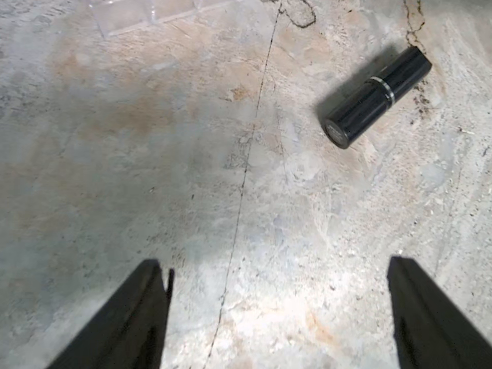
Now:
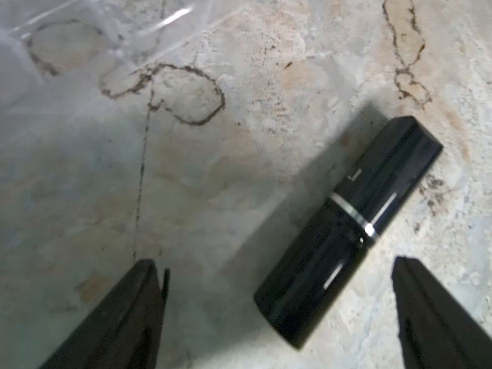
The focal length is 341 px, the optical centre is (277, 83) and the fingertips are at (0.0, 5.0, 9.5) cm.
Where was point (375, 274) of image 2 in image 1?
[386, 140]
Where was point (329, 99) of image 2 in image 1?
[369, 35]
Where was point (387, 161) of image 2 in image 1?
[402, 65]
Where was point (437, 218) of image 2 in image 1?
[424, 121]
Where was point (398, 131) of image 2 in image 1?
[410, 52]
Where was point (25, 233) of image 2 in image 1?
[213, 54]
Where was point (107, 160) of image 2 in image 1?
[255, 31]
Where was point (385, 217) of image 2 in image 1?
[400, 92]
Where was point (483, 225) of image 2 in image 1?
[451, 135]
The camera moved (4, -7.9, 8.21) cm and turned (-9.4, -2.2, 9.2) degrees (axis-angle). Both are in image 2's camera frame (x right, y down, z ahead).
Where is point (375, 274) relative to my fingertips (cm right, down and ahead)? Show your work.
Match in image 1: (386, 140)
Lens distortion: small
With the camera's turn undone = (386, 140) rotated by (9.4, 2.2, -9.2) degrees = (403, 65)
Parallax in y = 65 - 274 = -209 px
Pixels from centre = 65 - 83 = -18 px
Depth = (focal length * move down - pixels from centre * move ahead) / parallax = (341 * (-7.9) - (-18) * 8.21) / (-209) = (-2693.9 - (-147.78)) / (-209) = -2546.12 / (-209) = 12.2 cm
Right of the camera: about 3.5 cm
Down from the camera: about 6.4 cm
From the fingertips = (right, down, depth) - fingertips = (3.5, 6.4, 12.2) - (0.0, 5.0, 9.5) = (3.5, 1.4, 2.7) cm
Is that point where the fingertips would close? no
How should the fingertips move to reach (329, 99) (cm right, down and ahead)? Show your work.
Match in image 1: (369, 35)
Lens distortion: small
With the camera's turn undone = (369, 35) rotated by (9.4, 2.2, -9.2) degrees = (373, -41)
Parallax in y = -41 - 99 = -140 px
Pixels from centre = -41 - 83 = -124 px
Depth = (focal length * move down - pixels from centre * move ahead) / parallax = (341 * (-7.9) - (-124) * 8.21) / (-140) = (-2693.9 - (-1018.04)) / (-140) = -1675.86 / (-140) = 12.0 cm
Right of the camera = (x - centre x) * depth / focal length = (329 - 277) * 12.0 / 341 = 1.8 cm
Down from the camera = (y - centre y) * depth / focal length = (99 - 83) * 12.0 / 341 = 0.6 cm
From the fingertips = (right, down, depth) - fingertips = (1.8, 0.6, 12.0) - (0.0, 5.0, 9.5) = (1.8, -4.4, 2.5) cm
Is that point where the fingertips would close? no
